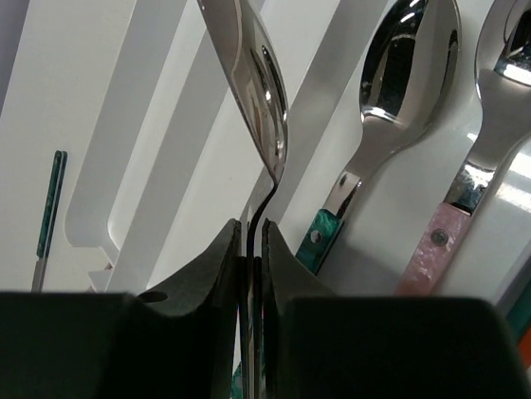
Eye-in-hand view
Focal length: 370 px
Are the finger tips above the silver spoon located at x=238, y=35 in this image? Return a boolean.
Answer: false
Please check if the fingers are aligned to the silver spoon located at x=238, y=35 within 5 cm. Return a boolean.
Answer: false
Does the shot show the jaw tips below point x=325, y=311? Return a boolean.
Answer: false
